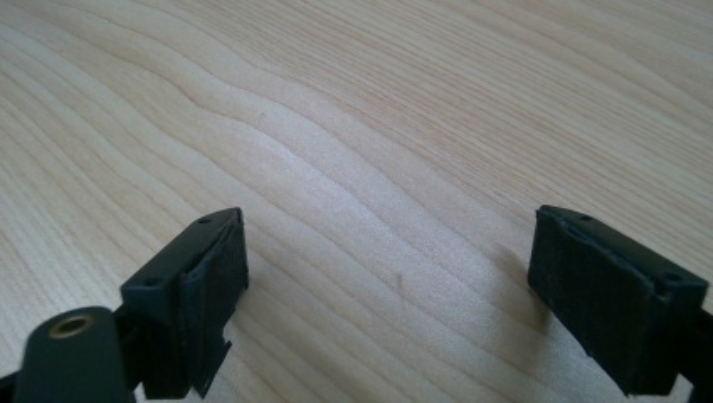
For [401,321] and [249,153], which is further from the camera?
[249,153]

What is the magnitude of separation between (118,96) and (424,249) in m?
0.125

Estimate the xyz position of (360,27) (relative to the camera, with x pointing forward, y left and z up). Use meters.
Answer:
(0.156, -0.002, 0.074)

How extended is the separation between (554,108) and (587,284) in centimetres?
8.5

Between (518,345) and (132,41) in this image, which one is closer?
(518,345)

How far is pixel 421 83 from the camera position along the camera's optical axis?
140mm

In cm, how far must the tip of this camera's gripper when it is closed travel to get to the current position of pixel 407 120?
4.1

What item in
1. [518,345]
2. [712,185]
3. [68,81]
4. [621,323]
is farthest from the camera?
[68,81]

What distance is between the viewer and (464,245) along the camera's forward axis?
0.107 meters

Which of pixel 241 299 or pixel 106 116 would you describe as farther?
pixel 106 116

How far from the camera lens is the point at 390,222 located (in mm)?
111

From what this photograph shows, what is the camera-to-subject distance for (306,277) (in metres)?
0.103

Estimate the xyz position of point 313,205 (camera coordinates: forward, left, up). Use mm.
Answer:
(114, 13, -1)

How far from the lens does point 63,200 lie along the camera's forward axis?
0.375ft

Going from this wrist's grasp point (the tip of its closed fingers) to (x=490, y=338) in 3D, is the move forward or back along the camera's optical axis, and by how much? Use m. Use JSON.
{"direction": "back", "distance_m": 0.017}

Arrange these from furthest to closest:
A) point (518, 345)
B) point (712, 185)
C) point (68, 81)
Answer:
point (68, 81) > point (712, 185) > point (518, 345)

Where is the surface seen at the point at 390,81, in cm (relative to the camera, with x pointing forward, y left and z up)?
(14.0, -1.3, 4.6)

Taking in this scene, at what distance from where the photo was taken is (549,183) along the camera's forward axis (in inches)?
4.64

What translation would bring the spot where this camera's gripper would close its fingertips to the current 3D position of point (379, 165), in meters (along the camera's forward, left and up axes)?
(0.009, 0.001, 0.018)

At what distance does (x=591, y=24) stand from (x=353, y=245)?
145 millimetres

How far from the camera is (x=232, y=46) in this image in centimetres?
15.0

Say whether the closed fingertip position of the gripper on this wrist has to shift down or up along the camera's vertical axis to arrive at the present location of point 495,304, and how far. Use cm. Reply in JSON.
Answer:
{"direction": "down", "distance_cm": 2.2}

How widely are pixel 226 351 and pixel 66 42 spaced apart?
148mm

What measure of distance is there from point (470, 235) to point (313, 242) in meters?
0.047

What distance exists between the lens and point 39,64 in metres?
0.144

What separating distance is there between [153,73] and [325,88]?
6.8cm

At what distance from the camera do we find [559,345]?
94 millimetres
